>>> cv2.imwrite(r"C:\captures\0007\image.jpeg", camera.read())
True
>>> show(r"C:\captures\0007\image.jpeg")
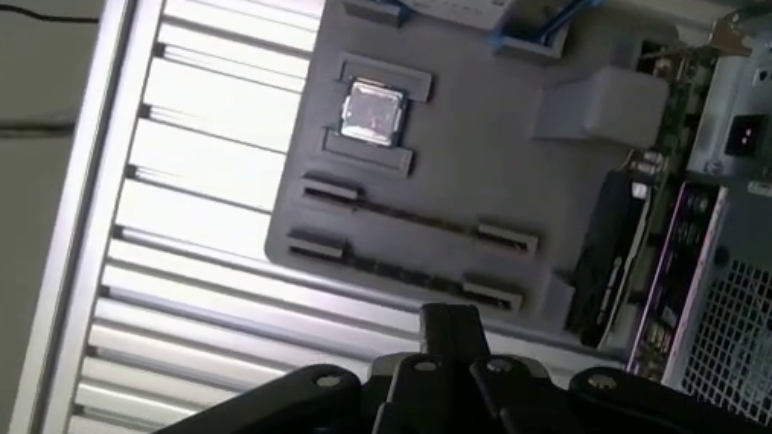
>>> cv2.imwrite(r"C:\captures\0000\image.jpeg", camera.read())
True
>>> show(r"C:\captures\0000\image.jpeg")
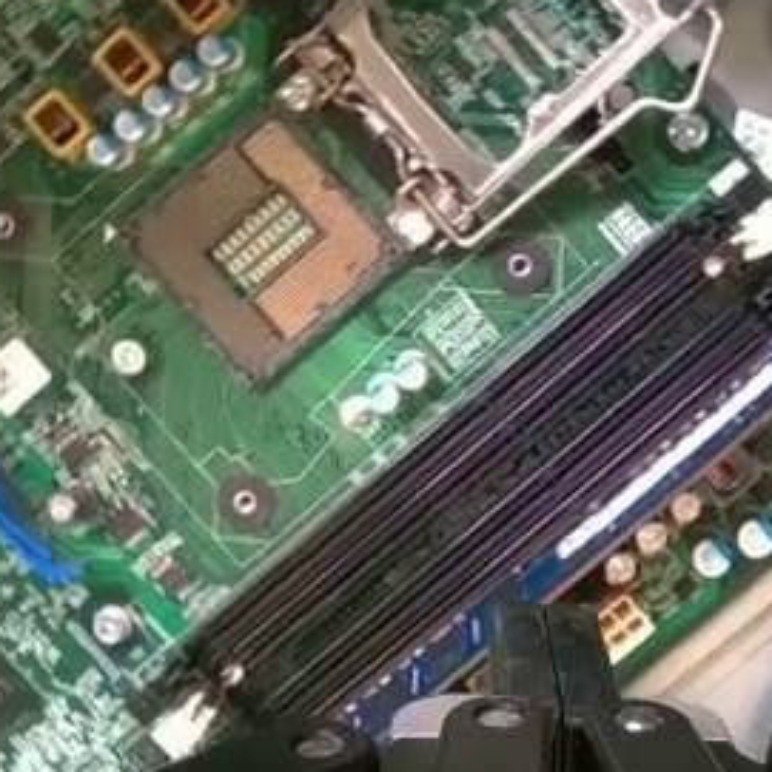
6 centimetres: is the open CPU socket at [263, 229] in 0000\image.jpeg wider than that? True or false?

False

